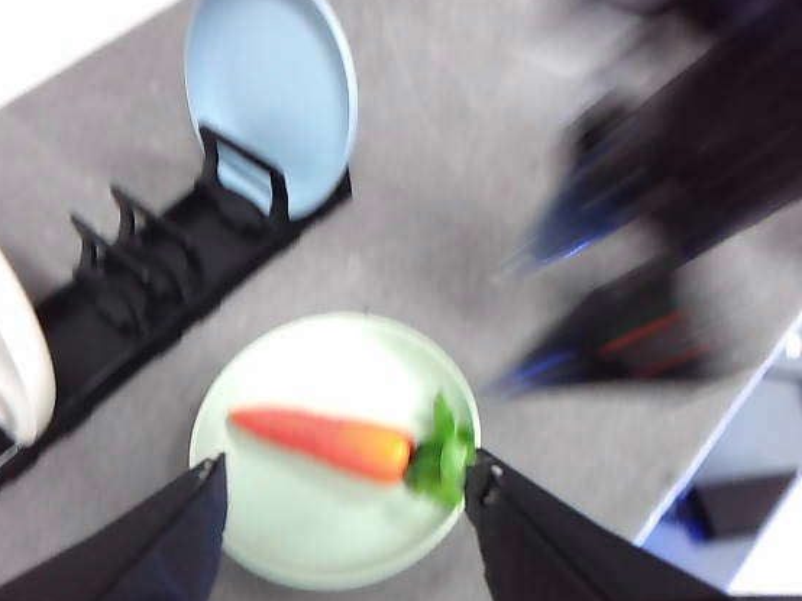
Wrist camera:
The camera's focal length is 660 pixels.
> the plate at (311,529) less than 50 cm from the end effector fingertips
yes
> Quick one: fingertip distance to the carrot at (326,442)?
approximately 31 cm
